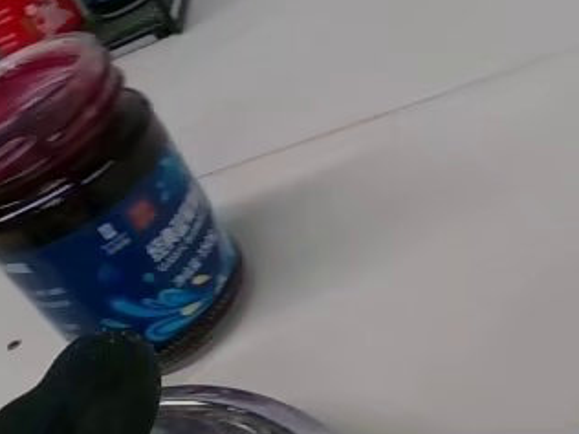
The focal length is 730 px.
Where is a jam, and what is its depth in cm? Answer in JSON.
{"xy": [55, 160], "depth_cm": 16.8}
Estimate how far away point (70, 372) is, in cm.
8.5
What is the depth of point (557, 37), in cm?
25.5
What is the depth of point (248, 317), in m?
0.213
